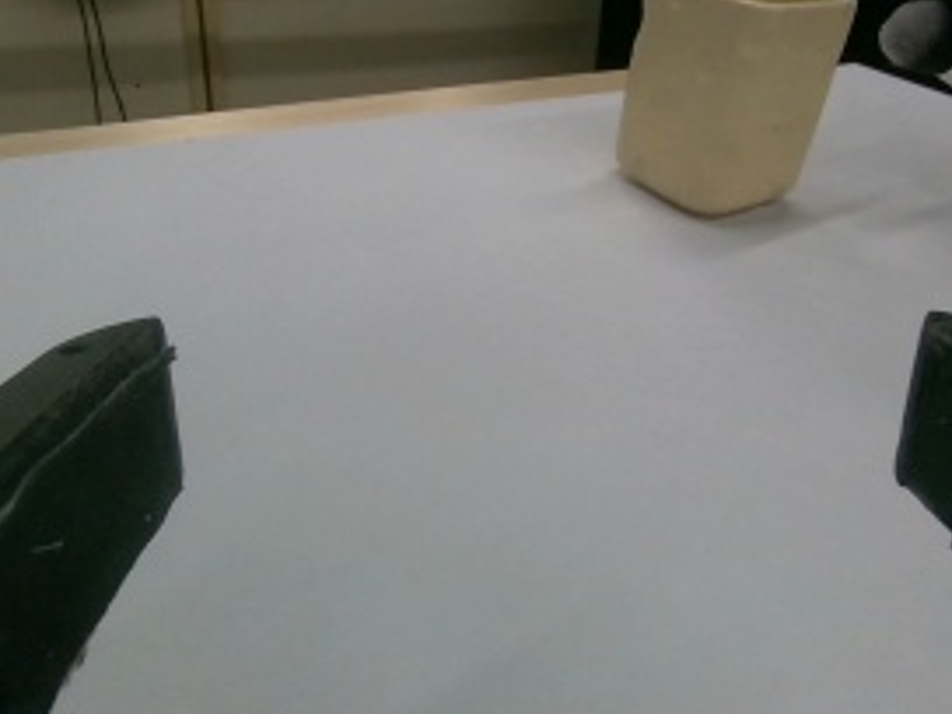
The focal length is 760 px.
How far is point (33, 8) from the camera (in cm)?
125.0
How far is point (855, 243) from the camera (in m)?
0.385
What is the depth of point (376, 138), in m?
0.448
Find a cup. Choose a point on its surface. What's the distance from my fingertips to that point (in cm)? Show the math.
Where the fingertips would meet: at (527, 345), depth: about 11.4 cm
Cup: at (743, 33), depth: about 33.9 cm
Forward = object depth - fingertip depth = 33.9 - 11.4 = 22.5 cm
Right of the fingertips: about 11.6 cm
Down from the fingertips: about -12.5 cm
Total distance = sqrt(forward^2 + right^2 + down^2) = sqrt(22.5^2 + 11.6^2 + (-12.5)^2) = 28.2 cm
